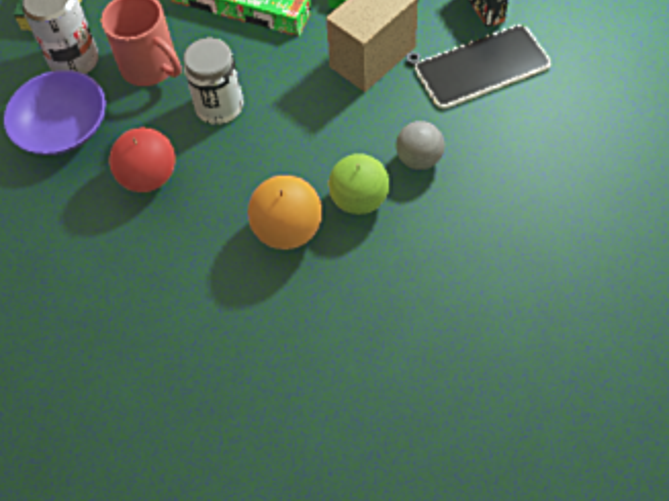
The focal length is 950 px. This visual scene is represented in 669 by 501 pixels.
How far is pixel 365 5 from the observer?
1117 mm

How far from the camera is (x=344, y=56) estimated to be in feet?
3.760

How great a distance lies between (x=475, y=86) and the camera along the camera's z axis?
116.2 cm

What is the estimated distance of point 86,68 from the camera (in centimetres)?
119.9

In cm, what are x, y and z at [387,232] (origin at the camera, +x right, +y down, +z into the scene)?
(6.1, -2.1, 108.5)

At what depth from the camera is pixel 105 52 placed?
1226 millimetres

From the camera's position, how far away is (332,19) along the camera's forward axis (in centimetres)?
110.9

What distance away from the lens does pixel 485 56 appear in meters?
1.183

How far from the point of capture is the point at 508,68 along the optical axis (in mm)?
1172

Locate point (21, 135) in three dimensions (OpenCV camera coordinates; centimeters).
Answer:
(-38.6, -14.0, 115.1)

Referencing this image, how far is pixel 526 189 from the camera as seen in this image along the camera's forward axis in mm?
1102

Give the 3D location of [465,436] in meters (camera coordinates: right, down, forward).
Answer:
(0.130, 0.183, 0.977)
